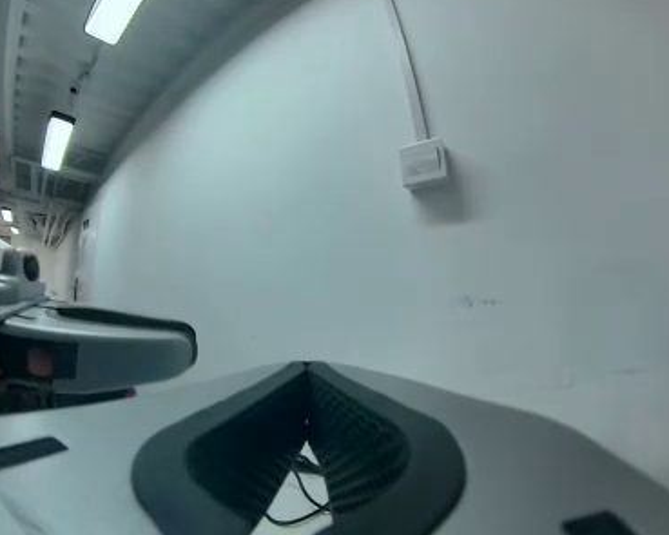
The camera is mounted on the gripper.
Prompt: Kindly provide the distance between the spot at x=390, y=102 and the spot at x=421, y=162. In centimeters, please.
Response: ~21.1cm

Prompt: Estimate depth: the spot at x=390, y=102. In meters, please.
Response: ~0.577m

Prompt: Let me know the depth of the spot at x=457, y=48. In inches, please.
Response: ~19.0in

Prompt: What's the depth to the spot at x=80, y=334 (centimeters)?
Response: ~9.3cm

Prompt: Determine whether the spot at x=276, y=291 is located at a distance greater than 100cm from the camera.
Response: no

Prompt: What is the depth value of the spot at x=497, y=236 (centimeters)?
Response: ~45.9cm

